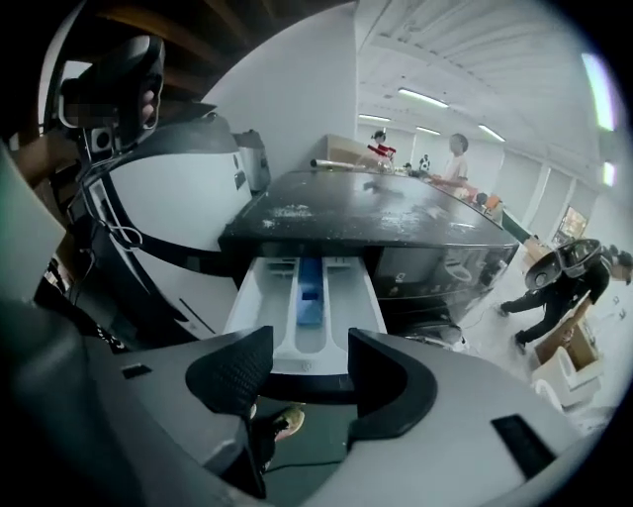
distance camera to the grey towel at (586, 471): grey towel not visible
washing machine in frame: yes
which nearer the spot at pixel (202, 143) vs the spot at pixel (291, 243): the spot at pixel (291, 243)
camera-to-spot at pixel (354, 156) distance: 109.8 cm
